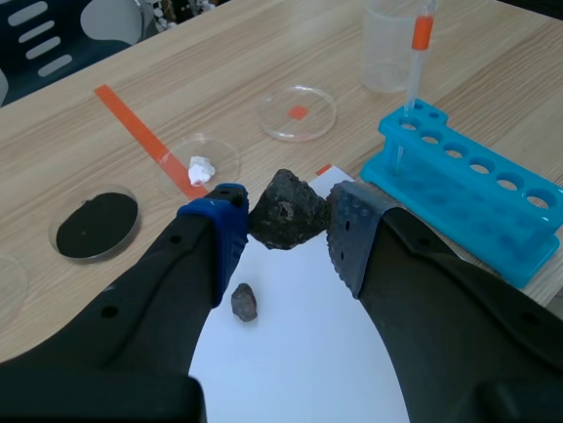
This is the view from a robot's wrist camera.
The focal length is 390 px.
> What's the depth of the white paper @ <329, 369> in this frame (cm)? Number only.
27
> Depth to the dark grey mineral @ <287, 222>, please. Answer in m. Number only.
0.14
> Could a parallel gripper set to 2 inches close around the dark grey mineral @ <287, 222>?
yes
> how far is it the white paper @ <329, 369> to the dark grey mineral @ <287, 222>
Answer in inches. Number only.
7
